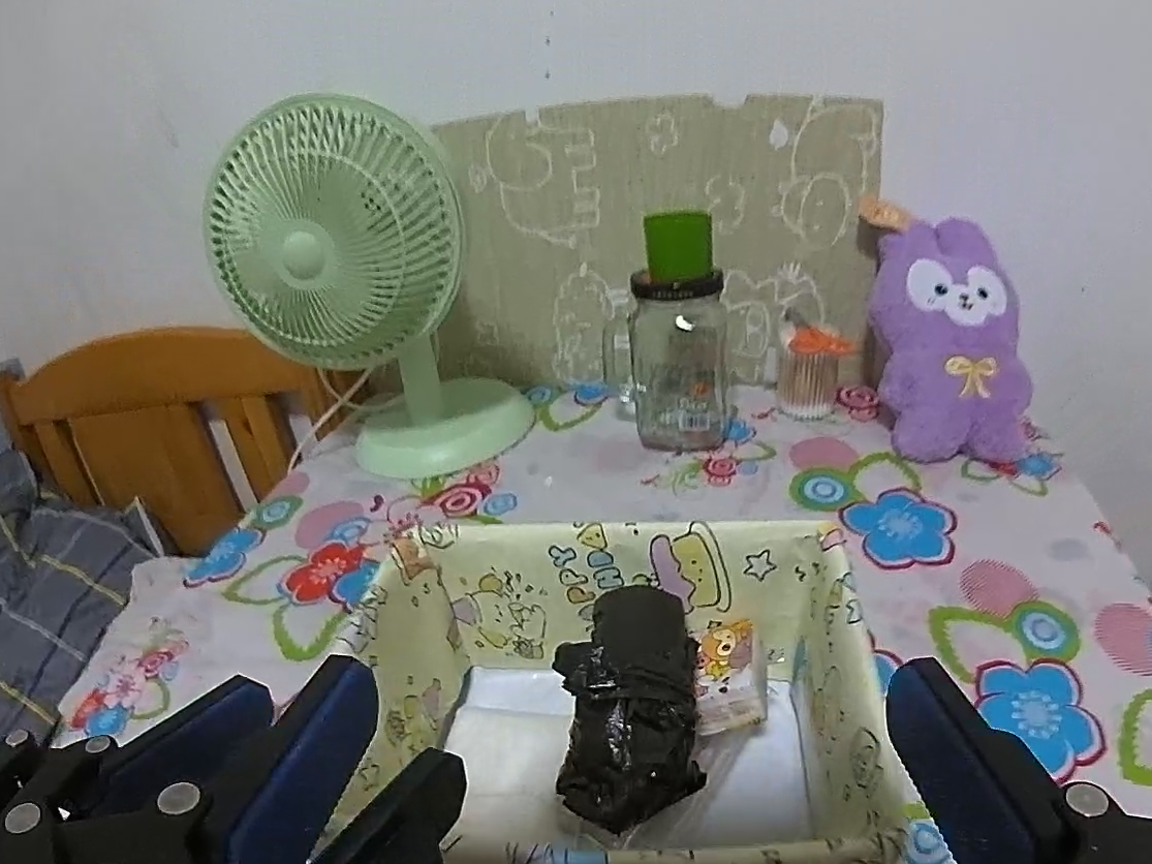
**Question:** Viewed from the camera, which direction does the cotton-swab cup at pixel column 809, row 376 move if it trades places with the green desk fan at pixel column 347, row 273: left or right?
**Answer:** left

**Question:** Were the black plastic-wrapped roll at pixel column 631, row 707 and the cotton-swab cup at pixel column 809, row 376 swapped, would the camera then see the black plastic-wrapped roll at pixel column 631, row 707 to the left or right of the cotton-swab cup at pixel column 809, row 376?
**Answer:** right

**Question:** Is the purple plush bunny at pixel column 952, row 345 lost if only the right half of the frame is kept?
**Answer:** no

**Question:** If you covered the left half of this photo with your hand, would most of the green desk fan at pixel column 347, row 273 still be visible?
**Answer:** no

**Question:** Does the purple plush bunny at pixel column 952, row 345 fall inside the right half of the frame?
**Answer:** yes

